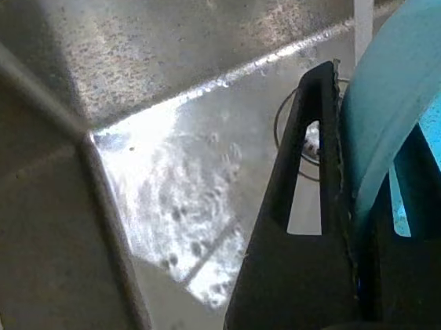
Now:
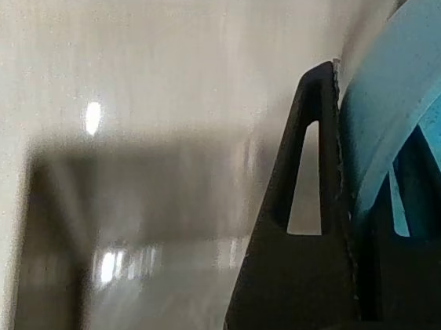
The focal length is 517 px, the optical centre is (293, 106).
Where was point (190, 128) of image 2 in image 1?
out of view
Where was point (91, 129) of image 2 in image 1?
out of view
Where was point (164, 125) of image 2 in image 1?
out of view
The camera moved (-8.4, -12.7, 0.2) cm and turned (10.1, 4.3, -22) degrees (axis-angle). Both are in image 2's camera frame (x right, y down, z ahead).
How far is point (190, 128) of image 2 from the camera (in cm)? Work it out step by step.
Match in image 1: out of view, so can't triangulate
Depth by eye ≈ 38.1 cm
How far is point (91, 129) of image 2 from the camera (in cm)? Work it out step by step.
Match in image 1: out of view, so can't triangulate
Depth by eye ≈ 36.0 cm
